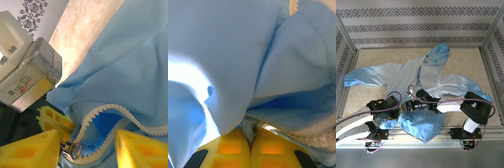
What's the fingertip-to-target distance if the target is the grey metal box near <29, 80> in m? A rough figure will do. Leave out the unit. 0.05
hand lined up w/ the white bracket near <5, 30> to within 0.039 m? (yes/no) No
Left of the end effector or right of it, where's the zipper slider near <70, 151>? left
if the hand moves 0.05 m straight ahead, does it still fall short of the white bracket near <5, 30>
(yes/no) No
